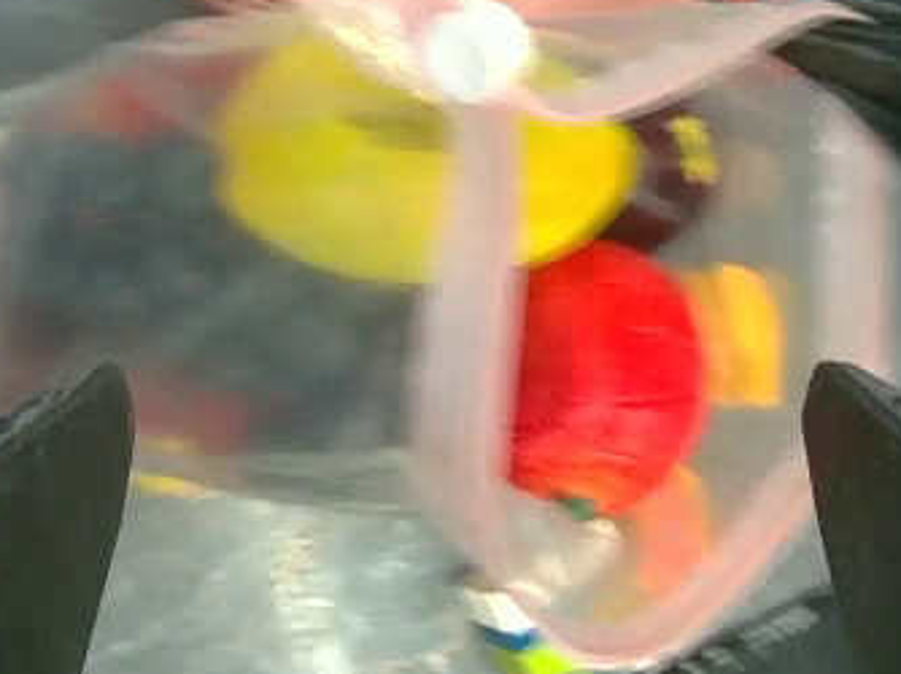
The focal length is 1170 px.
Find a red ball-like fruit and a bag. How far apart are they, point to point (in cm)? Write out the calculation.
Red ball-like fruit: pixel (611, 408), depth ≈ 26.7 cm
Bag: pixel (459, 252), depth ≈ 22.0 cm
Offset across the image ≈ 4.9 cm
Depth offset = 26.7 − 22.0 = 4.7 cm
Distance = √(offset across the image² + depth offset²) = √(4.9² + 4.7²) = 6.8 cm
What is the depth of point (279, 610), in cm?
46.9
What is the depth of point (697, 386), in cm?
27.9
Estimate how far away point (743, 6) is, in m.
0.256
